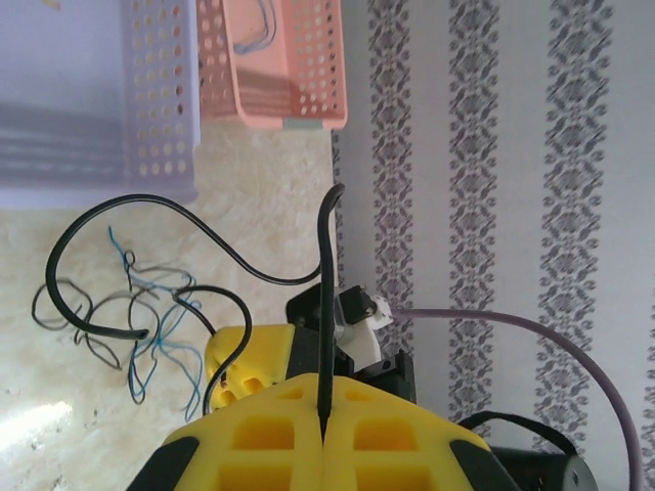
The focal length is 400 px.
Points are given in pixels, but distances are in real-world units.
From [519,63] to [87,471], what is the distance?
2.279 feet

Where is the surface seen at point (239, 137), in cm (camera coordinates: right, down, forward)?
(-9.4, -13.0, 47.0)

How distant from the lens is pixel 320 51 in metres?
0.508

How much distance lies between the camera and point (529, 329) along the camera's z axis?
2.032ft

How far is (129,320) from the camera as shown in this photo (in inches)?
14.08

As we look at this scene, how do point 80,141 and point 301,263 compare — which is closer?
point 80,141

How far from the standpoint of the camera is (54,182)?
0.979ft

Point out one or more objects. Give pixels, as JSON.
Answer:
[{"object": "black cable", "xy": [325, 307]}]

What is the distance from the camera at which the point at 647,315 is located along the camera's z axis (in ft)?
1.770

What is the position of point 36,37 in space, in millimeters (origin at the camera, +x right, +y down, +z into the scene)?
(-202, -150, 283)

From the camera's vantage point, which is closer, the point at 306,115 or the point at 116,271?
the point at 116,271

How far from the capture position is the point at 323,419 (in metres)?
0.071

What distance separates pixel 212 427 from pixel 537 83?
64.4 centimetres

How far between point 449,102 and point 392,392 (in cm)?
54.0

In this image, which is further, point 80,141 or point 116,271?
point 116,271

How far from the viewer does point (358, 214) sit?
735 millimetres

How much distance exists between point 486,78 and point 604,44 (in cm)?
14.4

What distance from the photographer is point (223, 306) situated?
45.8 centimetres
